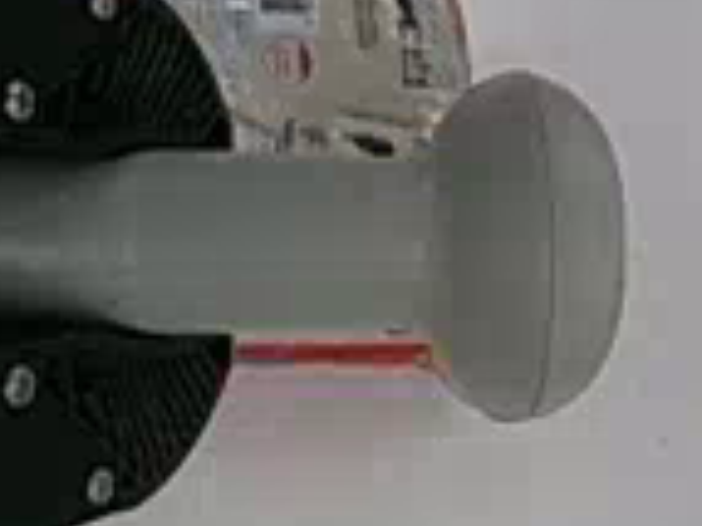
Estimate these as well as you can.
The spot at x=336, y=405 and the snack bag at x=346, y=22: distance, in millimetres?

133 millimetres

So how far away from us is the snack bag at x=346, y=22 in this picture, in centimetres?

36.2 centimetres

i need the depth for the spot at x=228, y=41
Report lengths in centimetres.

34.1 centimetres

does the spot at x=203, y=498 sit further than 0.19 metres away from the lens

yes

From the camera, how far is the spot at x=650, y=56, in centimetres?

52.8 centimetres

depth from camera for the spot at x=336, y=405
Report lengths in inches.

15.2 inches

